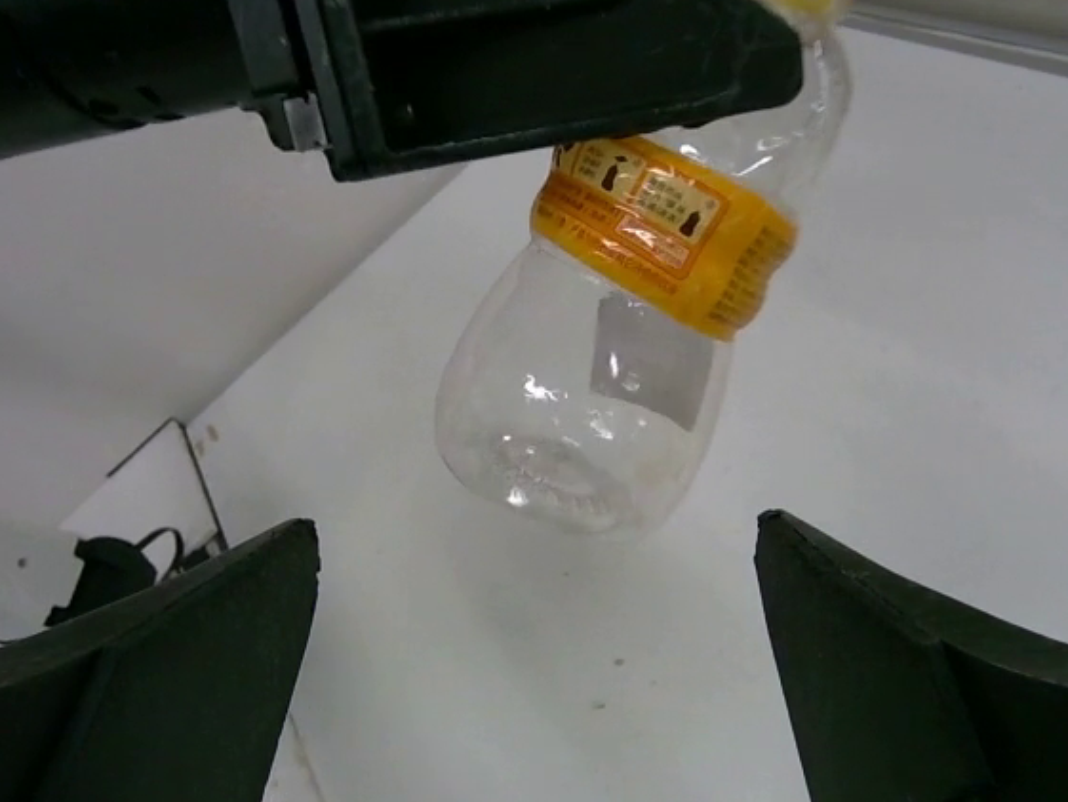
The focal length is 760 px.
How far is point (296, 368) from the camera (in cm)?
74.7
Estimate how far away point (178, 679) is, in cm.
9.5
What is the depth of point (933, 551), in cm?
39.1
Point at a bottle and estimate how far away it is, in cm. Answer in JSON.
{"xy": [587, 372], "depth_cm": 18.3}
